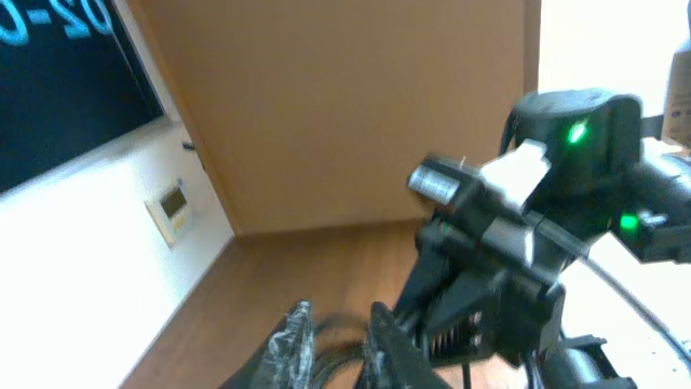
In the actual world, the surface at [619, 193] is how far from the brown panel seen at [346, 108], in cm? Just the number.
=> 65.3
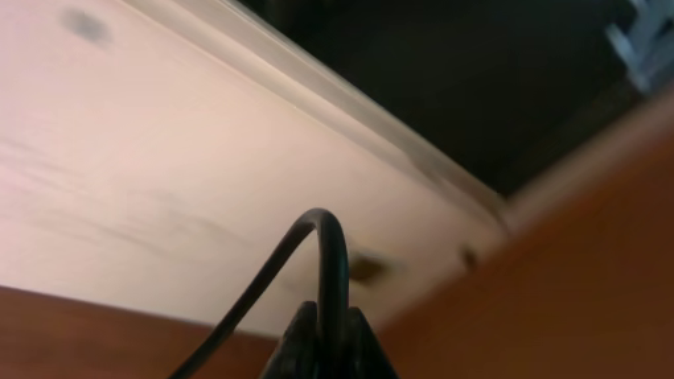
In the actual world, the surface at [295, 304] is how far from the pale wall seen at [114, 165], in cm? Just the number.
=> 34.1
